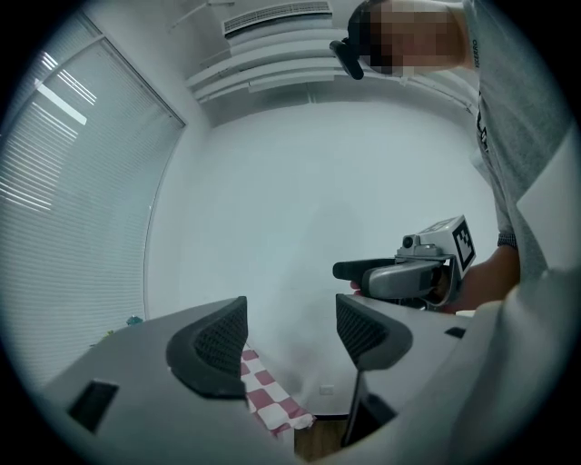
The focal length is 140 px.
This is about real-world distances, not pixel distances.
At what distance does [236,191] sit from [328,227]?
679 millimetres

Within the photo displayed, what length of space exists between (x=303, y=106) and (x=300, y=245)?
1311mm

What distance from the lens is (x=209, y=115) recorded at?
44.04 inches

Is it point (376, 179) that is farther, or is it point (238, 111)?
point (238, 111)

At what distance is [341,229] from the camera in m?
0.744

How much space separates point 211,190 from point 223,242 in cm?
45.7

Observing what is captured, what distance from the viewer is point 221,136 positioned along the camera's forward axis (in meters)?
1.126

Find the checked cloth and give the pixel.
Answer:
[271,403]

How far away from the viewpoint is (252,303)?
72.9 cm

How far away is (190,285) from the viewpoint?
2.707ft

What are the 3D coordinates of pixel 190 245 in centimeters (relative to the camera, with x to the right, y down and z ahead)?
(-77.4, 11.6, 89.7)

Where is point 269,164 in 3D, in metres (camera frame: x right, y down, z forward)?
(-0.166, -0.476, 0.929)

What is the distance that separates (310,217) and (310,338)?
68.4 cm

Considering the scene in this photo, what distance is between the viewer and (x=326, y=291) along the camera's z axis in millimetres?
681

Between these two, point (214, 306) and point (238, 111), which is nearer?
point (214, 306)

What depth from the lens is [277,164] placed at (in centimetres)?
91.5

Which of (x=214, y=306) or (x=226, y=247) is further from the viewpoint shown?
(x=226, y=247)

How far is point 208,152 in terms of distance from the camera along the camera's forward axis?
1102 millimetres

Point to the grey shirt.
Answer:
(482, 136)
